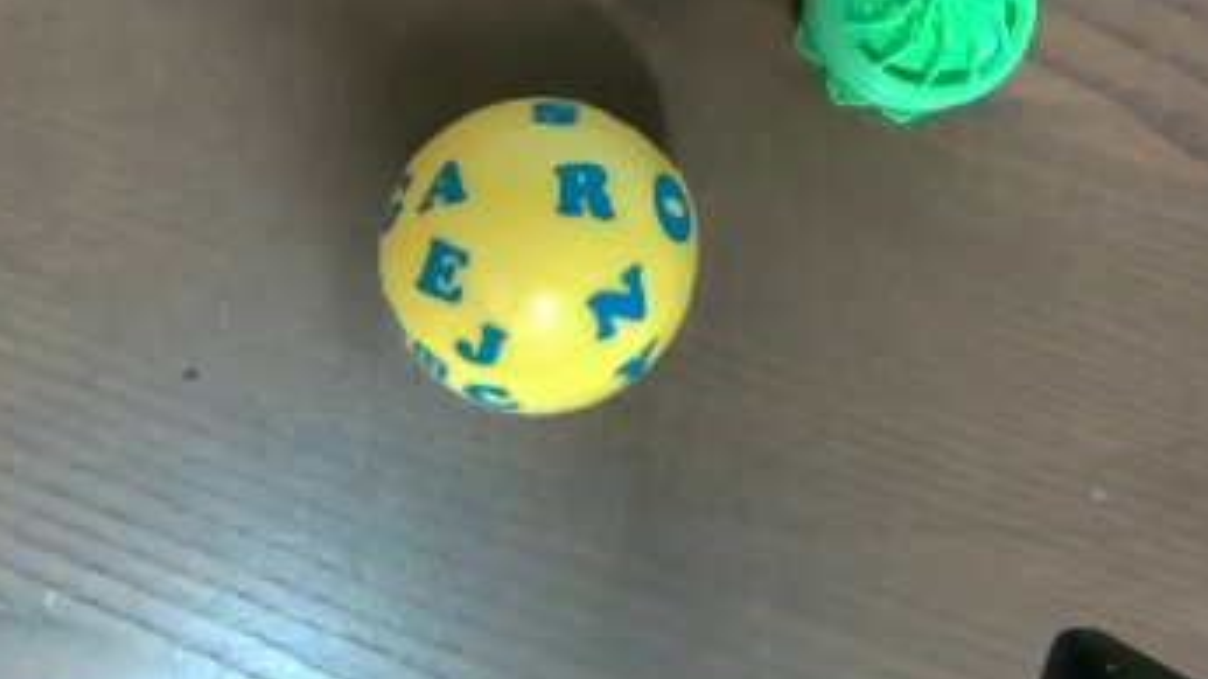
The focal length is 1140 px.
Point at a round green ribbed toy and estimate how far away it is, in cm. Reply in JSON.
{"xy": [919, 26], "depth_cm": 25.5}
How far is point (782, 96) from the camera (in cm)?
28.1
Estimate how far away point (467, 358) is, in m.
0.223
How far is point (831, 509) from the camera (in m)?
0.276
